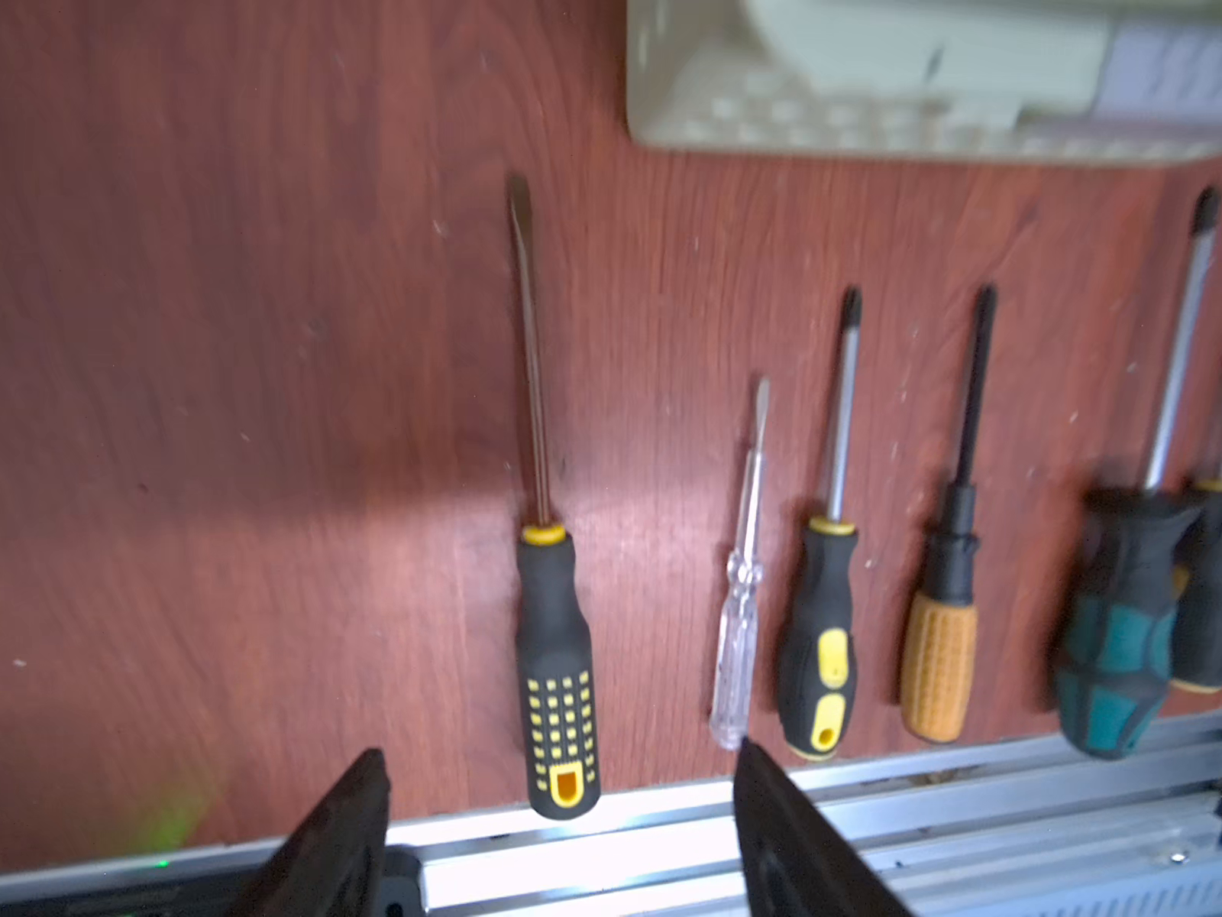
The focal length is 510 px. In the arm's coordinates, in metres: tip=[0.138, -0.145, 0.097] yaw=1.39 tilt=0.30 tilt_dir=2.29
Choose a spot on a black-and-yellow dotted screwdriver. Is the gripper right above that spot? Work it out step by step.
Black-and-yellow dotted screwdriver: at (554, 634)
Going straight down, the gripper lands at: (527, 576)
Gap right in the image ≈ 0.007 m
Gap up in the image ≈ -0.018 m
Image right, in the arm's axes = (cos(yaw), sin(yaw)) = (cos(1.39), sin(1.39)) = (0.180, 0.984)
Image up, in the arm's axes = (-sin(yaw), cos(yaw)) = (-0.984, 0.180)
Move = gap right * image right + gap up * image up = 0.007 * (0.180, 0.984) + (-0.018) * (-0.984, 0.180) = (0.019, 0.004) m
New position = tip + move = (0.138, -0.145) + (0.019, 0.004) = (0.157, -0.141) m
Distance to move = sqrt(0.019^2 + 0.004^2) = 0.019 m
Lined up (within 0.02 m)? 0.019 < 0.02, so yes
